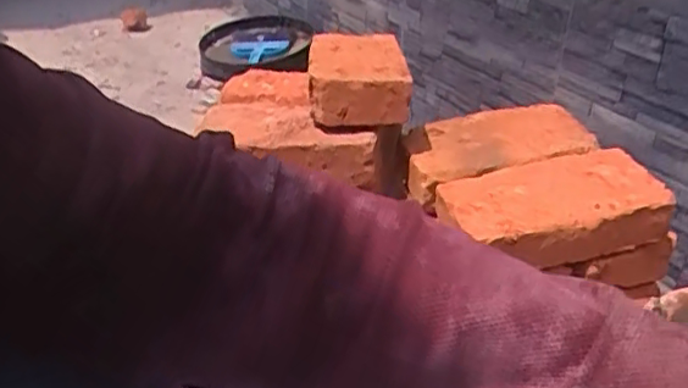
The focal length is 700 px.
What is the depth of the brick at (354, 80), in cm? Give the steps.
Opposite edges: (309, 80), (412, 80)
Real size ≈ 11.3 cm
Size in the image = 412 − 309 = 103 px
Depth = focal length × real size / size in the image = 700 × 11.3 / 103 = 76.8 cm
